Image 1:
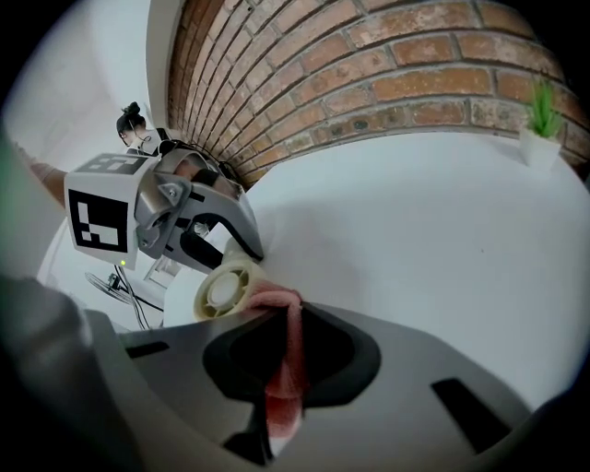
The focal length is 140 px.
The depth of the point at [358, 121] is 25.0 cm.
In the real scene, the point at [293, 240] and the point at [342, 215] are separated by 6.9 cm, point to point.
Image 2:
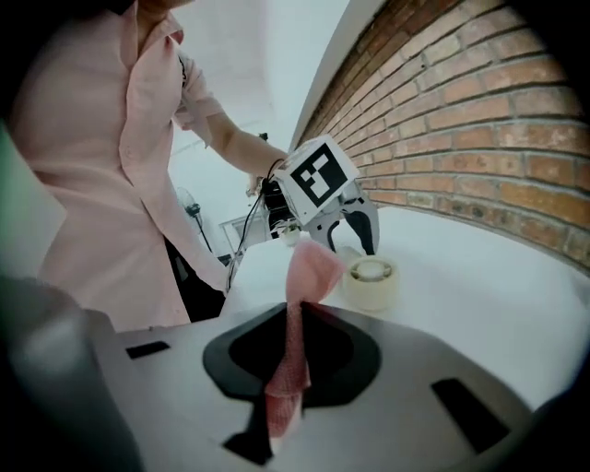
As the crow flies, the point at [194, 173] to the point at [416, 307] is 268.6 cm.
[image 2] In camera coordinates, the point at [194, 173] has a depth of 185.6 cm.
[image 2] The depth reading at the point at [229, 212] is 208.1 cm.
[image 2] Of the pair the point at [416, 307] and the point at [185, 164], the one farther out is the point at [185, 164].
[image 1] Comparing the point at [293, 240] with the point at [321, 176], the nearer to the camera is the point at [293, 240].
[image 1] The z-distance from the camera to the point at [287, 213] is 23.2 cm.
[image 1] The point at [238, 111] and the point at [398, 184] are 56.5 cm apart.
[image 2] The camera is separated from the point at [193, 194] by 194.2 cm.
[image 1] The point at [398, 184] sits 14.4 cm from the camera.
